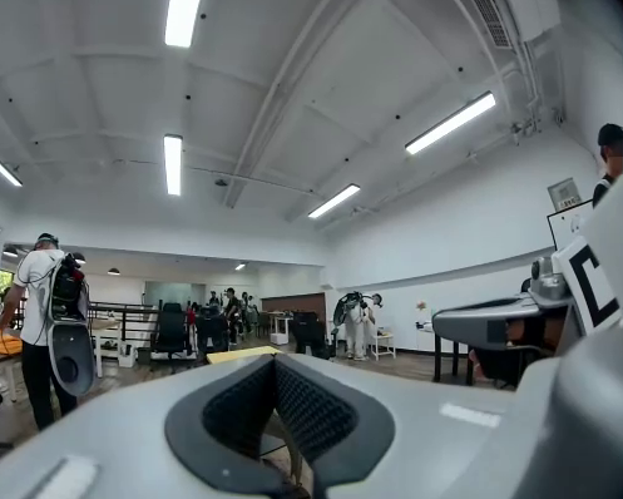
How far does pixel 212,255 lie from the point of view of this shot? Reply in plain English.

Pixel 212,255 appears at a camera distance of 3.59 m.

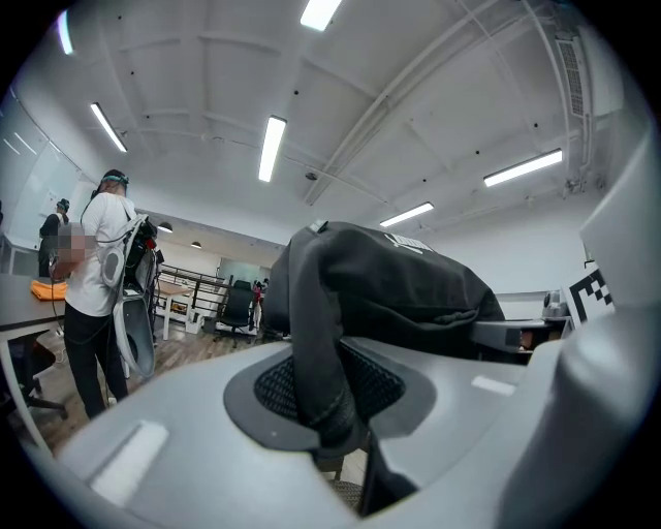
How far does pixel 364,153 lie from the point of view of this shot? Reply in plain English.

Pixel 364,153 appears at a camera distance of 2.18 m.

